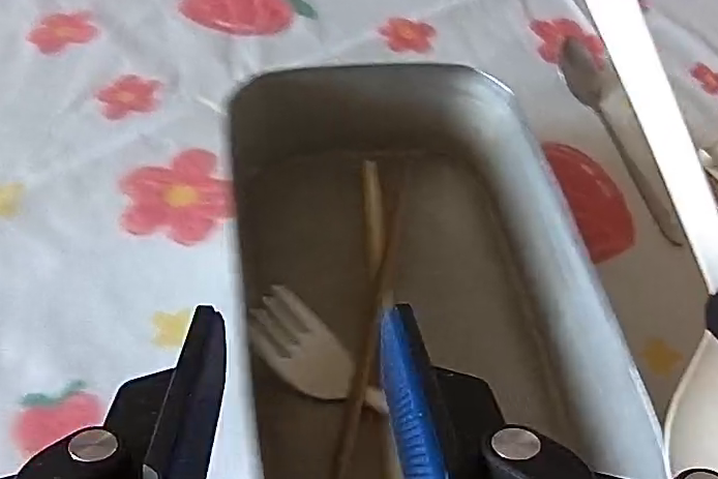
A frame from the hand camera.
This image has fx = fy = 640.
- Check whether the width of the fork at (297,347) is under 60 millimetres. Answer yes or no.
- yes
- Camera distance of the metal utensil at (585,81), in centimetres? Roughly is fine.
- Roughly 34 centimetres.
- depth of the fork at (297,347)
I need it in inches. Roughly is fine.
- I'd say 9 inches.
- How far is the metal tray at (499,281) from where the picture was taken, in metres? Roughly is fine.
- 0.26 metres or so.
